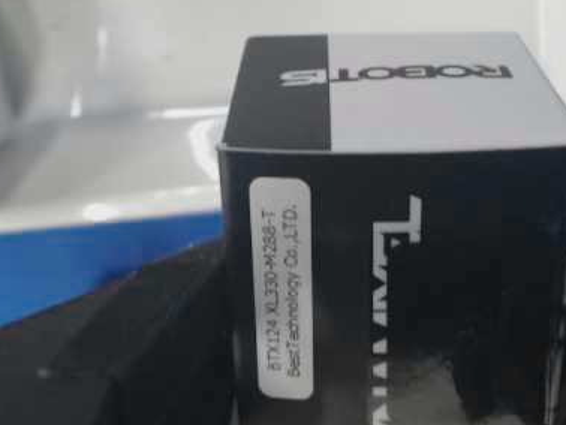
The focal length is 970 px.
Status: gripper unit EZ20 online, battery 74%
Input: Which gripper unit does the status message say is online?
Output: Unit EZ20
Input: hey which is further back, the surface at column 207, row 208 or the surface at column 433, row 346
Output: the surface at column 207, row 208
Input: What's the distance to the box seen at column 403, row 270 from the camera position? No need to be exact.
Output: around 12 centimetres
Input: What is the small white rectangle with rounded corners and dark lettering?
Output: It is a printed label stuck on the side of a box.
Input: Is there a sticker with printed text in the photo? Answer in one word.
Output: Yes
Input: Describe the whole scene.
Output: A black and white product box with printed lettering stands on the right side of the view, with a white label on its dark side. To the left there is a dark shape in the foreground and a strip of blue. Behind them is a shiny, blurry white surface.
